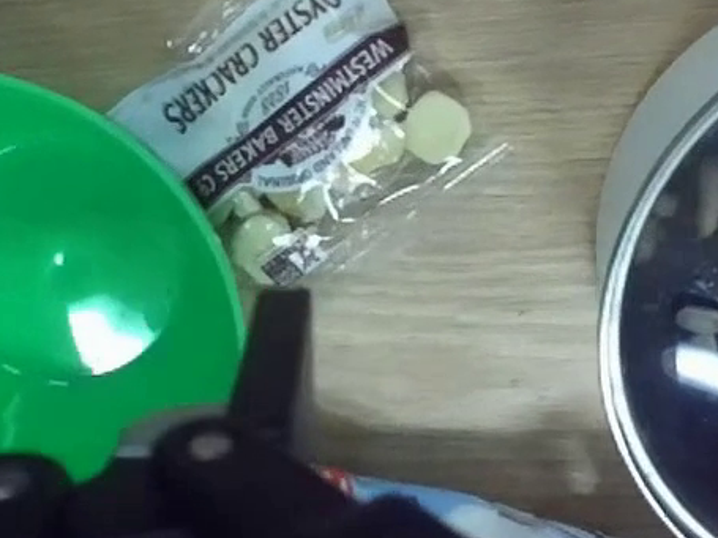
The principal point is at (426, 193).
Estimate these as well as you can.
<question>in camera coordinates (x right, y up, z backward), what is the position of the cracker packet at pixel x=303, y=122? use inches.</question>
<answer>-1.4, 0.9, -13.8</answer>
